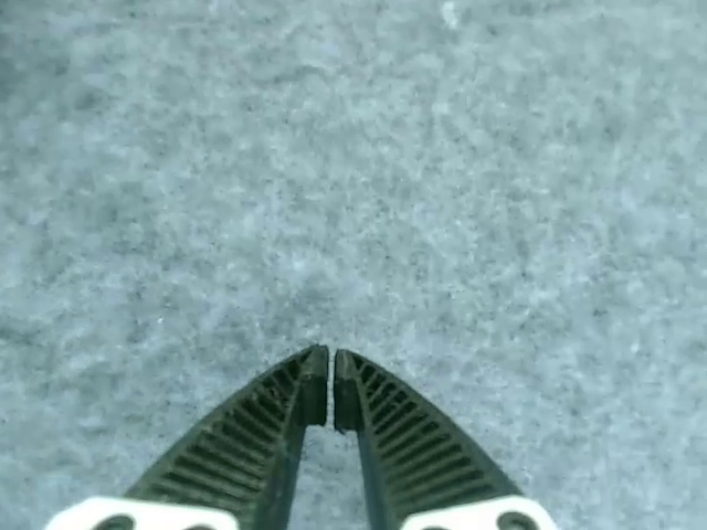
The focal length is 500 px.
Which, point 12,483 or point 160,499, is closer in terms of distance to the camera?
point 160,499

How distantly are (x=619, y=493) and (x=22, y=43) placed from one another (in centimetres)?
21.5

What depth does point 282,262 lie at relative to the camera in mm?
141

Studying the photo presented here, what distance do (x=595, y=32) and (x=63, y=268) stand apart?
6.74 inches

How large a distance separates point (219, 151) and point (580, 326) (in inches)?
4.50

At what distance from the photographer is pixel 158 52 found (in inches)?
5.91

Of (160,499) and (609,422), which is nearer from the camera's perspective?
(160,499)

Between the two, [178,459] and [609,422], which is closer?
[178,459]

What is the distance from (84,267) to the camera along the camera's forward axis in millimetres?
140

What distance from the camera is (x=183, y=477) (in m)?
0.082

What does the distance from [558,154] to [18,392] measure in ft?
0.542

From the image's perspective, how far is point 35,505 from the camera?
0.429 feet

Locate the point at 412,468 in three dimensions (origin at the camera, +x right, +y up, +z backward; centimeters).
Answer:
(0.8, -3.5, -8.7)

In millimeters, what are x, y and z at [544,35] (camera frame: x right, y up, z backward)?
(54, 70, -152)

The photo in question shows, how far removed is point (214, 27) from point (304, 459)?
12.9 cm

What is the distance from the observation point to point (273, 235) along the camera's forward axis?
5.59 inches

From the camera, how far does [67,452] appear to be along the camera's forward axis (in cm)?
13.3

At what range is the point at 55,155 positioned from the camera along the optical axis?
14.5cm

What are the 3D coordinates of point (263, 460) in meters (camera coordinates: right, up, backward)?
(-0.018, -0.034, -0.088)

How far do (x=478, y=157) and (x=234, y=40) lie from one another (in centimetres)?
8.1

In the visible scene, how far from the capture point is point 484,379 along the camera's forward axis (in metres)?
0.137
